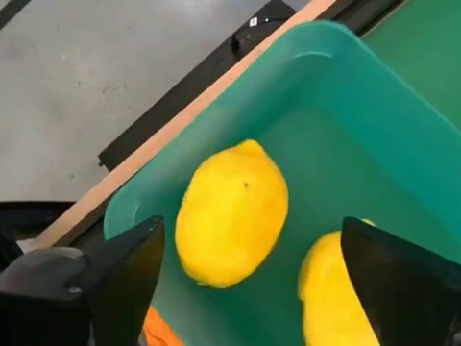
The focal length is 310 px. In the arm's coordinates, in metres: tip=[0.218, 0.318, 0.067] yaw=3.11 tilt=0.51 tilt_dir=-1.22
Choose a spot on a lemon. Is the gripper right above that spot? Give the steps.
Lemon: pixel (231, 215)
Spot straight below the gripper: (264, 227)
Gap right in the image ≈ -0.013 m
Gap up in the image ≈ 0.005 m
Image right, in the arm's axes = (cos(yaw), sin(yaw)) = (cos(3.11), sin(3.11)) = (-1.000, 0.032)
Image up, in the arm's axes = (-sin(yaw), cos(yaw)) = (-0.032, -1.000)
Move = gap right × image right + gap up × image up = -0.013 × (-1.000, 0.032) + 0.005 × (-0.032, -1.000) = (0.013, -0.005) m
New position = tip + move = (0.218, 0.318) + (0.013, -0.005) = (0.231, 0.313) m
Distance to move = √(0.013² + (-0.005)²) = 0.014 m
Lined up (within 0.02 m)? 0.014 < 0.02, so yes
